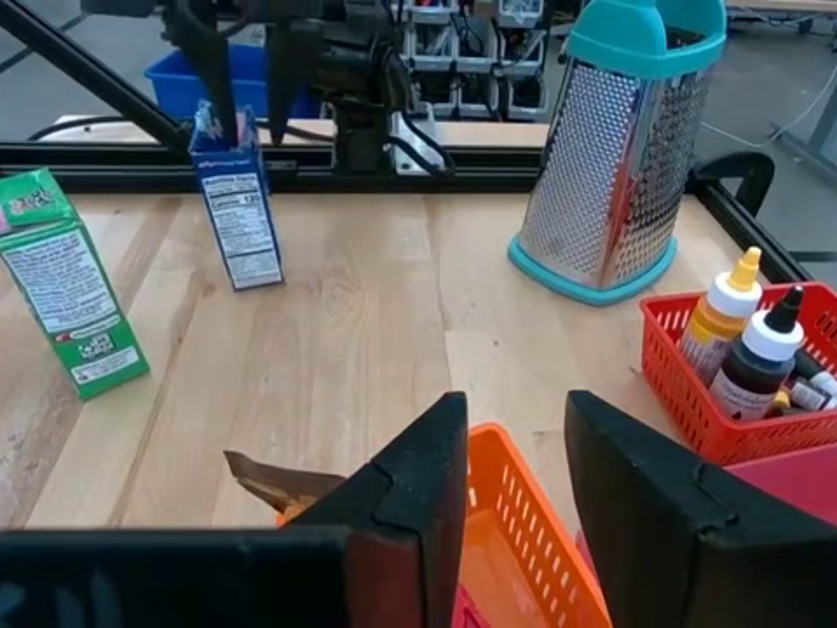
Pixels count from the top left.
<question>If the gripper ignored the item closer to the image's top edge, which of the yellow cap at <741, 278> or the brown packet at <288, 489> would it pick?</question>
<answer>The brown packet</answer>
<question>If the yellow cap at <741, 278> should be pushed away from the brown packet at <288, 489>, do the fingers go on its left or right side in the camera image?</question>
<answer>Left</answer>
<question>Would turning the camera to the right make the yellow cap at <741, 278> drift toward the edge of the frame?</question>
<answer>No</answer>
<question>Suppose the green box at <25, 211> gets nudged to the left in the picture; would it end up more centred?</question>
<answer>No</answer>
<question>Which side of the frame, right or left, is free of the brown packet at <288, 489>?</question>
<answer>Right</answer>
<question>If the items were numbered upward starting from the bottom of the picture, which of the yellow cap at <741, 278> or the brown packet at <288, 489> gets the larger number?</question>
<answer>The yellow cap</answer>
